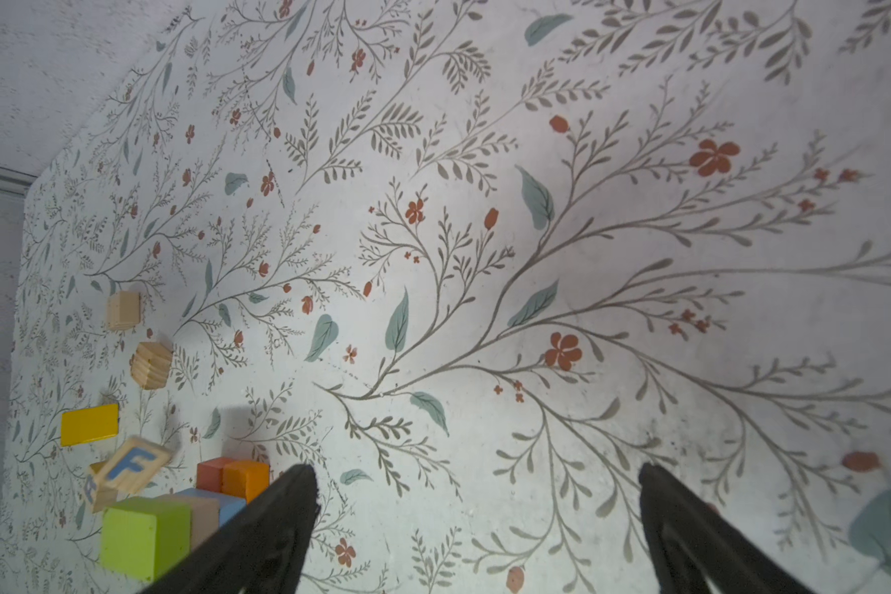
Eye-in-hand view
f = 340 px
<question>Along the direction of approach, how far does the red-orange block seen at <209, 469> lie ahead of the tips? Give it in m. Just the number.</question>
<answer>0.093</answer>
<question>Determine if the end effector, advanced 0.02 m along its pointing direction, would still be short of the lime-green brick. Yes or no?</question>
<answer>Yes.</answer>
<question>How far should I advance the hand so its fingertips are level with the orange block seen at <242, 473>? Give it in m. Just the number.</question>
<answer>0.082</answer>
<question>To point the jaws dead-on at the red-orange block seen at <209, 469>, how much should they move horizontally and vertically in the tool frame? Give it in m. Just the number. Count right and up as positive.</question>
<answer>-0.180, -0.114</answer>
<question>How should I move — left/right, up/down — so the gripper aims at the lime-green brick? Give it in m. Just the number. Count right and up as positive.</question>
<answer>-0.168, -0.091</answer>
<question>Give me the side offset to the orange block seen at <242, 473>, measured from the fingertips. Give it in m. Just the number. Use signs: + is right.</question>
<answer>-0.147</answer>
